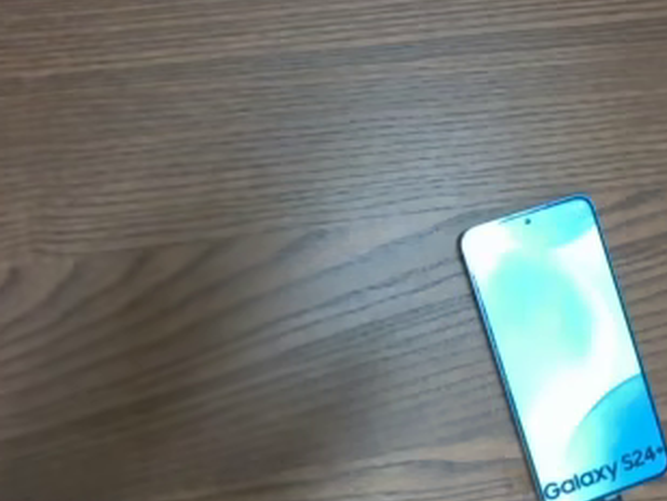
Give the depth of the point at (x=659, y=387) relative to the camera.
365 mm, roughly.
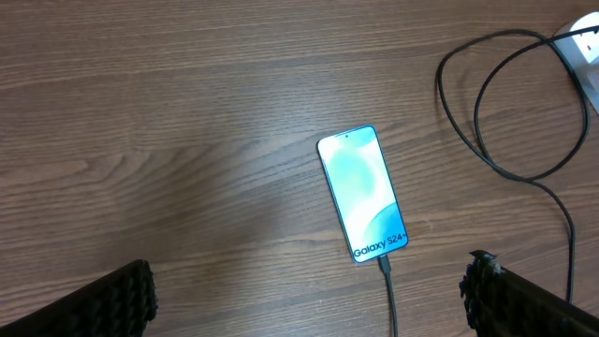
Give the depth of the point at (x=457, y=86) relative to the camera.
404 mm, roughly.
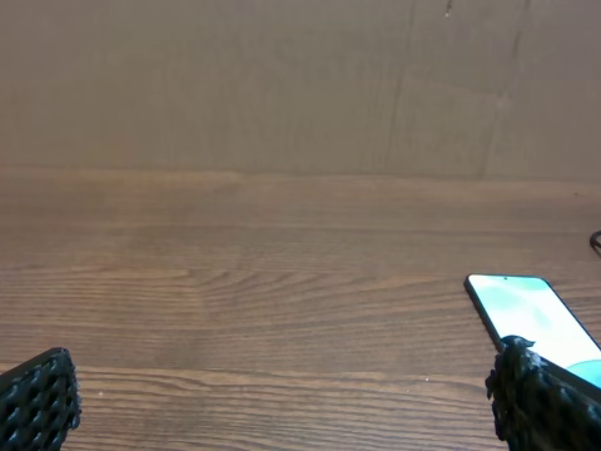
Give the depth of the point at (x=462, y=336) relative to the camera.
340 mm, roughly.
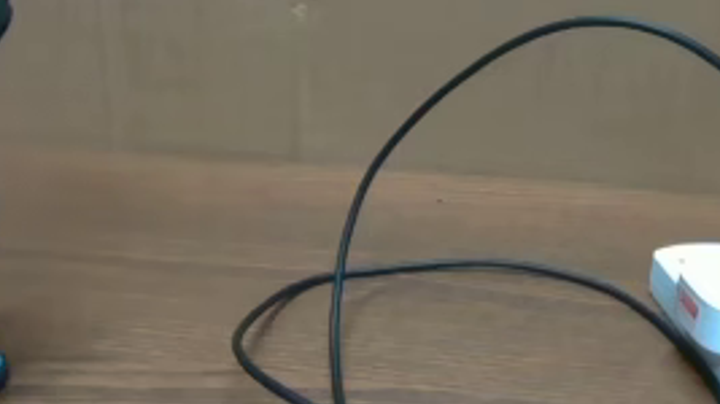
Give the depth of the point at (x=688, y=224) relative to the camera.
554 mm, roughly.
